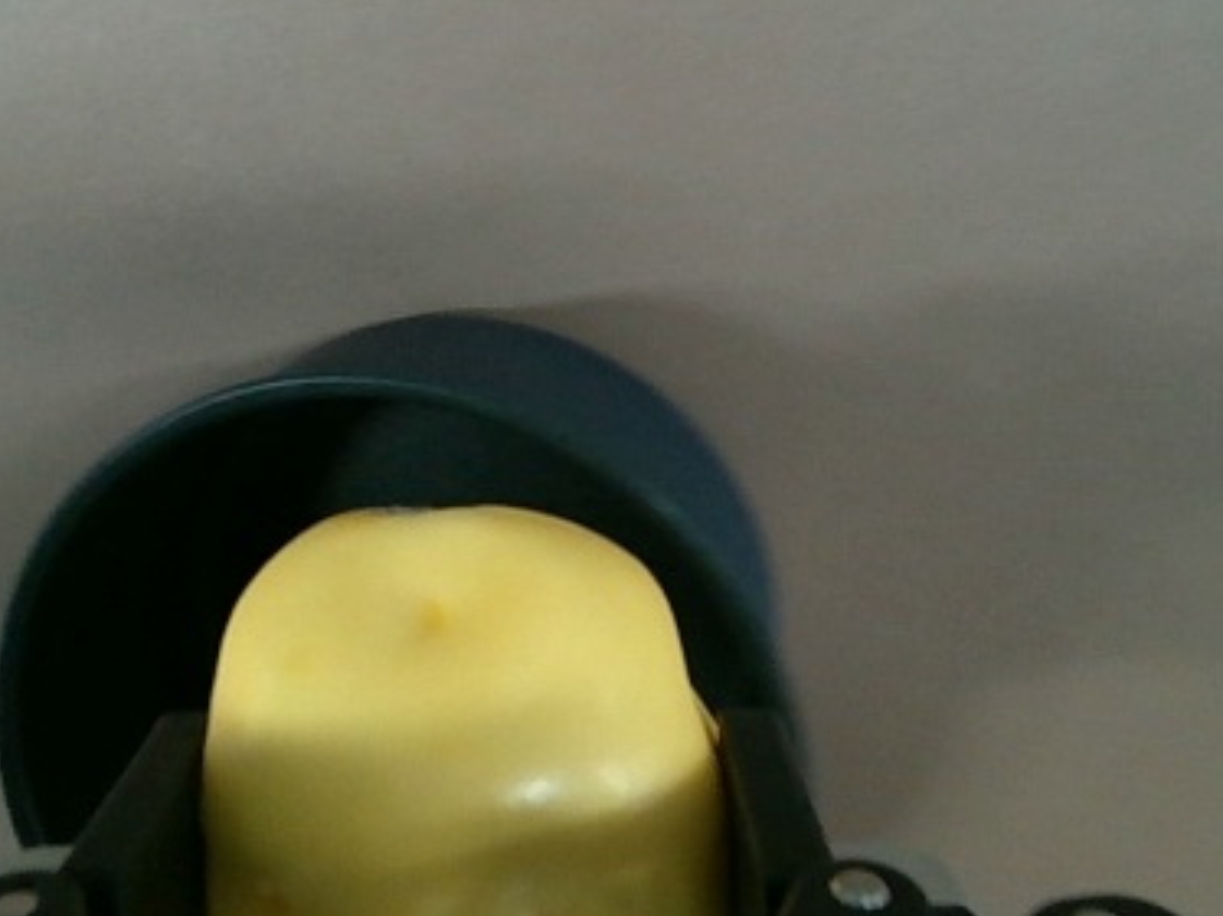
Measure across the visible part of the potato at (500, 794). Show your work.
Physical size ≈ 5.6 cm
Edges: (204, 794), (721, 794)
Size in the image = 721 - 204 = 517 px
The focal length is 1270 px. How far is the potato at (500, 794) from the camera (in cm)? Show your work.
Distance from the camera = focal length × physical size / size in the image = 1270 × 5.6 / 517 = 13.8 cm
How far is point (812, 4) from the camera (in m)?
0.292
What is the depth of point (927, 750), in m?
0.322
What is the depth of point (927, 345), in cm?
30.2
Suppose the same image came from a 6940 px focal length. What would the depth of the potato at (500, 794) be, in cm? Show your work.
Distance from the camera = focal length × physical size / size in the image = 6940 × 5.6 / 517 = 75.2 cm
